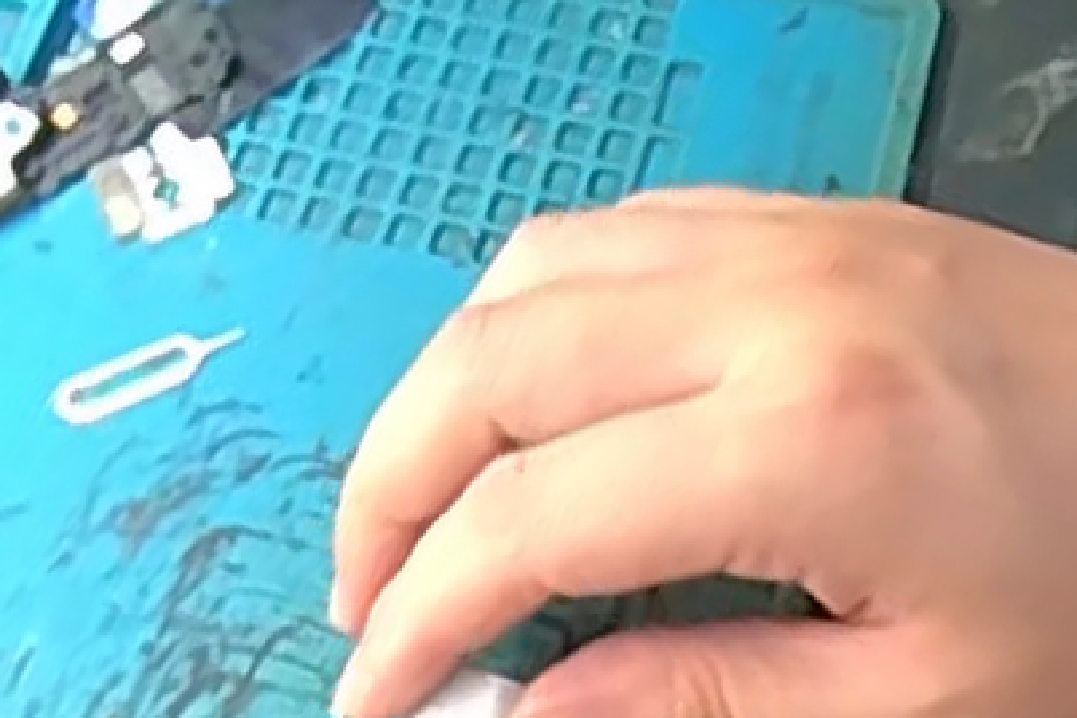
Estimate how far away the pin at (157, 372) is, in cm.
32.0
